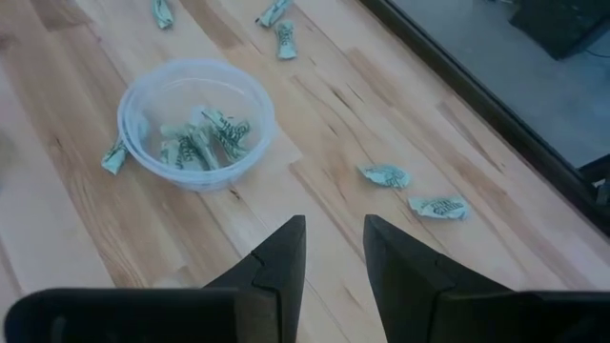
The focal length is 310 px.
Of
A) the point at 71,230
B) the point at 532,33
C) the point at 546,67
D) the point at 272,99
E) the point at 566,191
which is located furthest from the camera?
the point at 532,33

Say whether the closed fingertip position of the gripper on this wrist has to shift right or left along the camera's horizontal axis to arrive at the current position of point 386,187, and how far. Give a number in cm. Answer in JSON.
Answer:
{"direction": "right", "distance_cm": 6.5}

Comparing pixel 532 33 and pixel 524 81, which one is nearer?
pixel 524 81

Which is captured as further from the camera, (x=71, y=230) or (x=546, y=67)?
(x=546, y=67)

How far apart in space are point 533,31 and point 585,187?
8.189 ft

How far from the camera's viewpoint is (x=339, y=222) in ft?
0.86

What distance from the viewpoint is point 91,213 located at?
0.22m

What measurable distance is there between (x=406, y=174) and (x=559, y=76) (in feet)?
8.02

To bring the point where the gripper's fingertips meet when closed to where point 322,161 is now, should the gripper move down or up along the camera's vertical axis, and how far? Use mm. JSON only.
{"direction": "up", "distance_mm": 29}

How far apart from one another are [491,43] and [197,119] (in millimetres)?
2372

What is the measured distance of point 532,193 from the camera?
0.33 meters

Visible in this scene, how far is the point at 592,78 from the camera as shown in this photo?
2.10m

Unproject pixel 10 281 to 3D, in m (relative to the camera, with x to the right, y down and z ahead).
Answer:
(-0.186, 0.068, 0.193)

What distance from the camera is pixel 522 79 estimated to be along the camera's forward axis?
191.8 centimetres

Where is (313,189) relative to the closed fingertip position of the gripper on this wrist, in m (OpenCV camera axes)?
(-0.005, -0.004, 0.163)

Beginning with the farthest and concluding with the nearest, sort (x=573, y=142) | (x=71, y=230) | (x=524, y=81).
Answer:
(x=524, y=81)
(x=573, y=142)
(x=71, y=230)

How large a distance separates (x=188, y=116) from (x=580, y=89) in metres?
2.64

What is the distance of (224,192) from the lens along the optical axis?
0.25m

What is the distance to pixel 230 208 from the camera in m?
0.25

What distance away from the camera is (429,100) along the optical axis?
36.3 centimetres

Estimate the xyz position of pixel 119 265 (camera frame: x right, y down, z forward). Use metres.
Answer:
(-0.128, 0.063, 0.210)

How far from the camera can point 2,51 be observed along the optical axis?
0.27 meters

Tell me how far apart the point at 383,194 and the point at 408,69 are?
185 mm

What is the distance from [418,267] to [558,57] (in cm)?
283.1

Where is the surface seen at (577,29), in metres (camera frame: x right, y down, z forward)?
(1.793, -0.954, 2.028)

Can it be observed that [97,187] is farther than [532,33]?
No

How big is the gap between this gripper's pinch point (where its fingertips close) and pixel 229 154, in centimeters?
15.8
